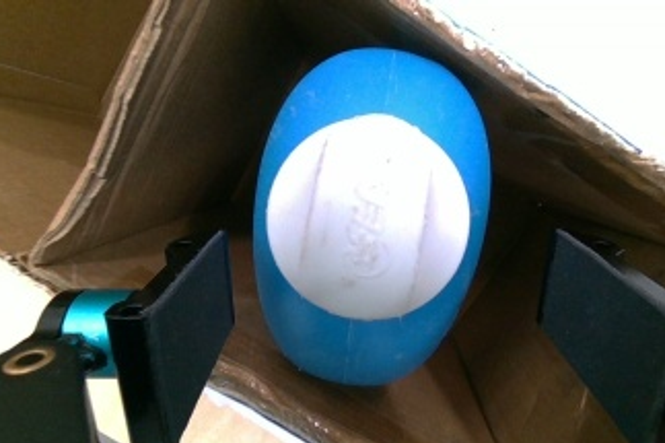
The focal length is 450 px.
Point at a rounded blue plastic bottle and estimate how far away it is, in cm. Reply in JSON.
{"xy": [371, 207], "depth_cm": 9.1}
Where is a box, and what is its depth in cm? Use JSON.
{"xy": [124, 165], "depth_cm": 11.0}
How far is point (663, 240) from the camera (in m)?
0.119
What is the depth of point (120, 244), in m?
0.138
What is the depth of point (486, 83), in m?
0.101
